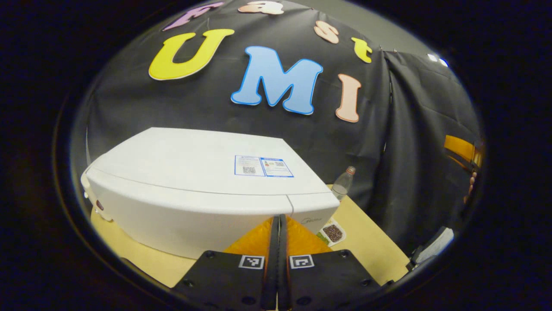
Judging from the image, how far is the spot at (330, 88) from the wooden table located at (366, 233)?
Roughly 77.1 centimetres.
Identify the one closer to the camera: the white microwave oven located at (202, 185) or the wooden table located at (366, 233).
The white microwave oven.
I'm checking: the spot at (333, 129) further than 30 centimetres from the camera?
Yes.
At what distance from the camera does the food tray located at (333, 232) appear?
Roughly 39.8 centimetres.
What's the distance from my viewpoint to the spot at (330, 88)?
Roughly 55.9 centimetres.
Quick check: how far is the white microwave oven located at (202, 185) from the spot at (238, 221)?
Roughly 6.5 centimetres.
